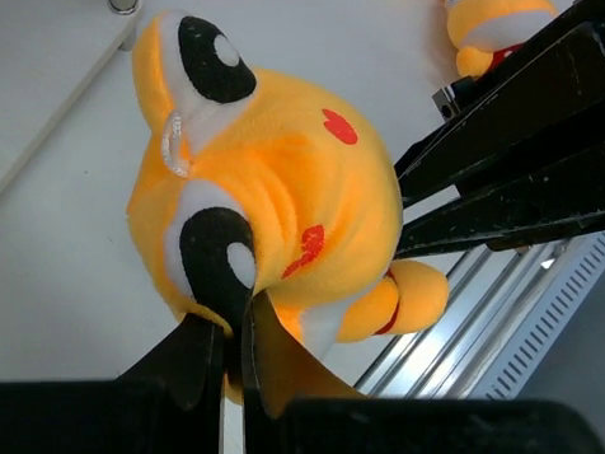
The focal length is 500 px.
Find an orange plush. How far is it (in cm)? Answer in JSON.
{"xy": [267, 187], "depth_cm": 12.7}
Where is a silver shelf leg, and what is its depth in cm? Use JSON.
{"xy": [123, 1], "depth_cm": 48.2}
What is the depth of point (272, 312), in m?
0.116
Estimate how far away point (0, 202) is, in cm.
49.0
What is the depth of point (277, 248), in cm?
12.5
